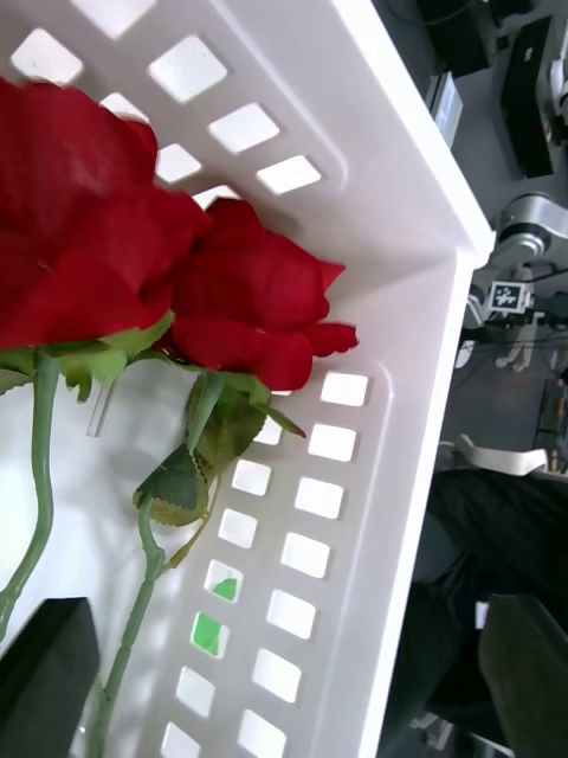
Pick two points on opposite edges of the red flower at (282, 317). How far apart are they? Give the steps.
Actual size ≈ 7.4 cm
Edge pixels: (183, 263), (343, 351)
Apparent size = √((343 - 183)² + (351 - 263)²) = 183 px
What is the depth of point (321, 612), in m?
0.192
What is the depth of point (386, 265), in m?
0.214
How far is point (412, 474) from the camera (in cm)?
18.8
